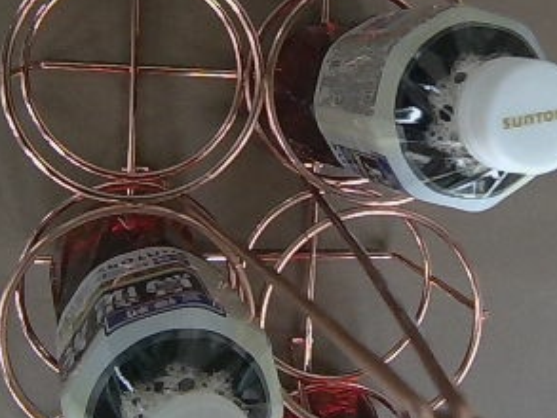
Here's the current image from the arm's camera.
Please report the distance between the lens and the spot at pixel (299, 352). (Unit: centimetres) Reply in plain English. Answer: Somewhere near 44.7 centimeters.
The spot at pixel (126, 158) is less than 20 centimeters from camera, true? (Y/N) Answer: N
Is the spot at pixel (187, 181) set back farther from the camera than the spot at pixel (384, 162)? (Y/N) Answer: Y
depth of the spot at pixel (158, 128)
(Unit: centimetres) Reply in plain English. Answer: Maybe 42.0 centimeters.
